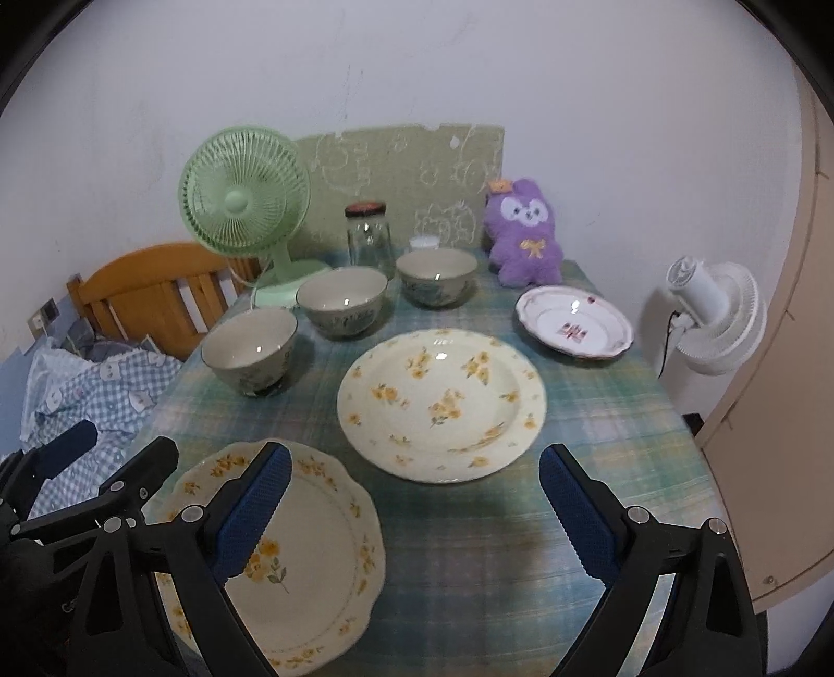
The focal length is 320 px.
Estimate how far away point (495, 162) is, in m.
0.53
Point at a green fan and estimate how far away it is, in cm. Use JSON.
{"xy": [244, 186], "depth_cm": 35.6}
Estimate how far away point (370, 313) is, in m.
0.40
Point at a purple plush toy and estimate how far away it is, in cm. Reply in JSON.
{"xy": [519, 222], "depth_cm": 50.1}
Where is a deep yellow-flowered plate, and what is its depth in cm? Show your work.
Pixel: (436, 405)
Edge pixels: (338, 412), (545, 400)
Apparent size = sqrt((545 - 338)^2 + (412 - 400)^2) = 207 px
Actual size ≈ 20.1 cm
Distance = focal length * actual size / apparent size = 320 * 20.1 / 207 = 31.1 cm
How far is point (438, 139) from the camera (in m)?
0.51
